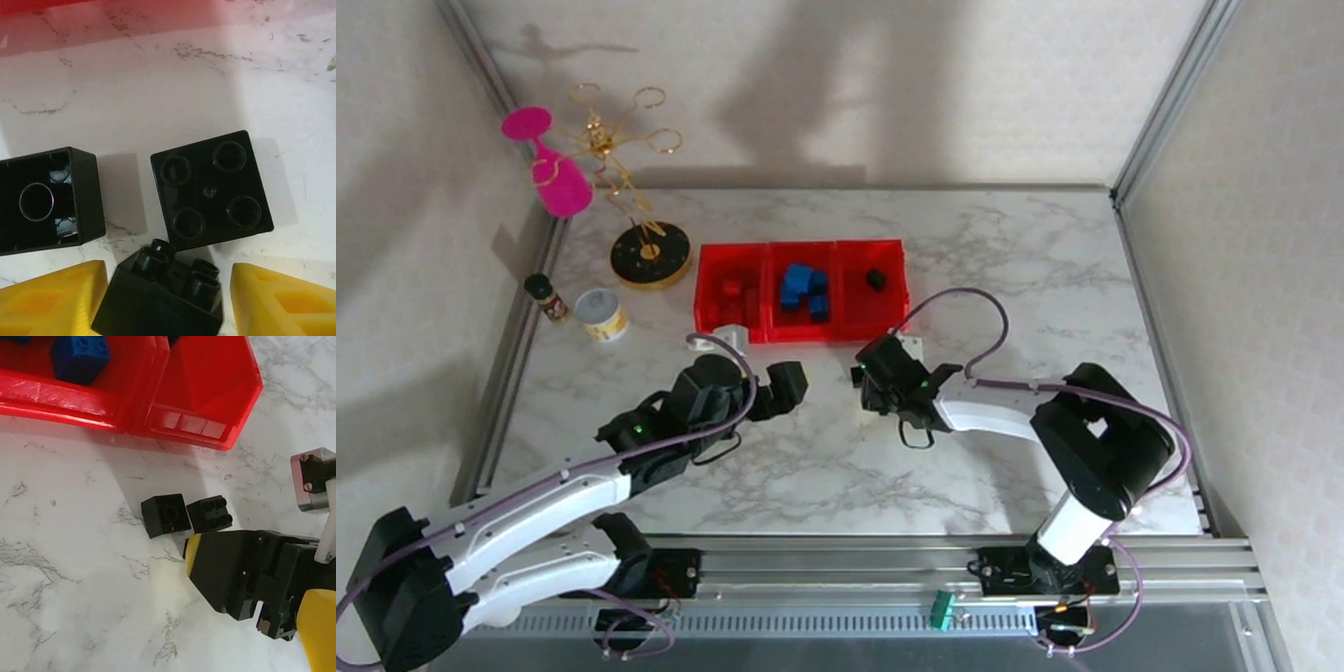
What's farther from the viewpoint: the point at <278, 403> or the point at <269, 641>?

point at <278, 403>

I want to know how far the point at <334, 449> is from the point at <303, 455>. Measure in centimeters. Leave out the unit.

36.1

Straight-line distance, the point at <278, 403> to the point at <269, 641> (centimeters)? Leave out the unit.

31.8

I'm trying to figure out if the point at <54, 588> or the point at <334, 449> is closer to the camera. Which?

point at <54, 588>

